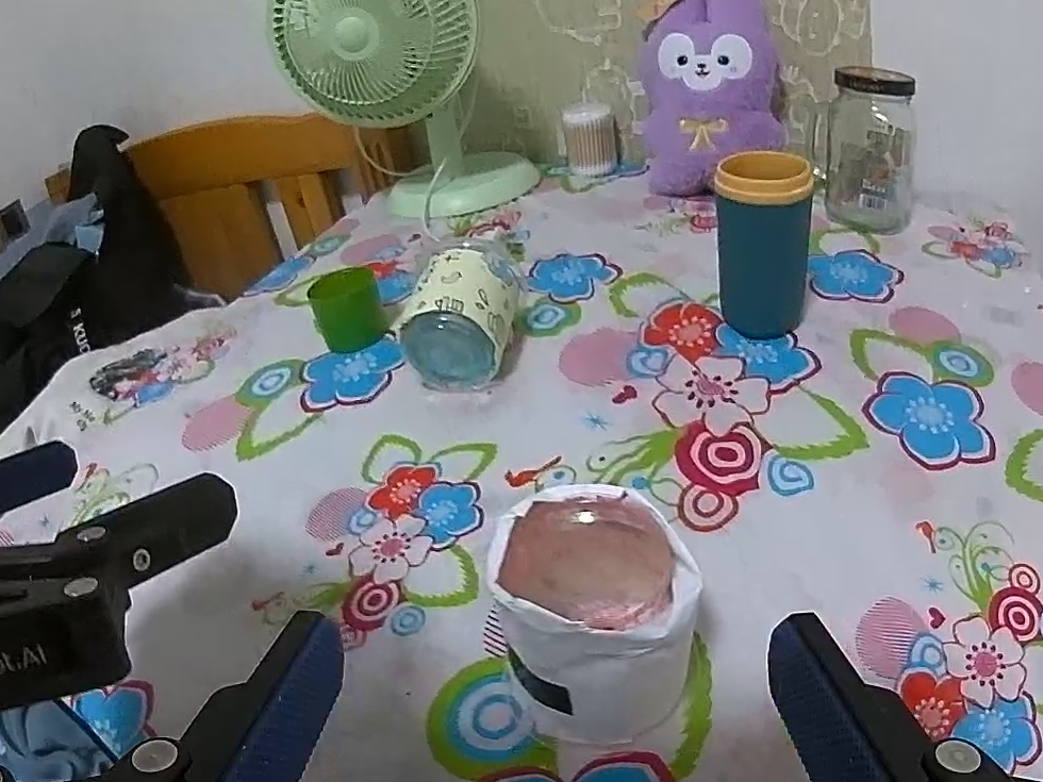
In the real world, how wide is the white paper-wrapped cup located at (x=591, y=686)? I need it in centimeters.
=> 6.1
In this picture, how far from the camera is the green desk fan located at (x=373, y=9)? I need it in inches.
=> 18.4
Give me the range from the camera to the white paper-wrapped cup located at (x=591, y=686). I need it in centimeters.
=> 19.5
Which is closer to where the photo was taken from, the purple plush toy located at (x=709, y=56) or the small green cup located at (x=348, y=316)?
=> small green cup
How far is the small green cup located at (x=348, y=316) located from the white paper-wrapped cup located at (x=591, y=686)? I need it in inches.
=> 13.3
